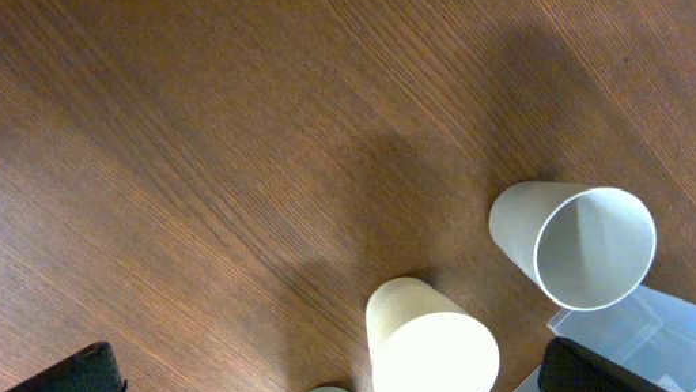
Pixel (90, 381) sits 3.2 inches from the camera.
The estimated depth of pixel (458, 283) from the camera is 13.7 inches.
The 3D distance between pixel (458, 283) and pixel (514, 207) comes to 3.1 inches.
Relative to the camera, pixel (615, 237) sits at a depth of 11.5 inches.
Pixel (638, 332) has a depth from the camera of 12.5 inches.
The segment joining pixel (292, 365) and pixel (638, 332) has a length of 10.0 inches.
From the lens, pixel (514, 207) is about 12.1 inches away.
